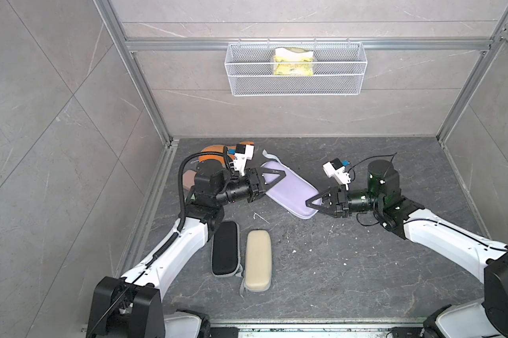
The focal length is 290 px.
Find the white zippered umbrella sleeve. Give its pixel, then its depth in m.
(256, 278), 0.822 m
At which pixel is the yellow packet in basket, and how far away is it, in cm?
(294, 61), 88.9 cm
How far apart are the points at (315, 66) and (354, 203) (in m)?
0.451
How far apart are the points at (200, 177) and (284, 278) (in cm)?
44.0
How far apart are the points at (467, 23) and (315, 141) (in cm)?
64.7
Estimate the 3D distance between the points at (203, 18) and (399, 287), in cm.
100.3
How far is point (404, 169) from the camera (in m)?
1.126
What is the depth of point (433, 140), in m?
1.245
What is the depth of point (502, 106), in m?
0.935
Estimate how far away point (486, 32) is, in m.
0.925
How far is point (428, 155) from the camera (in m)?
1.183
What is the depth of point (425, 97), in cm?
111.5
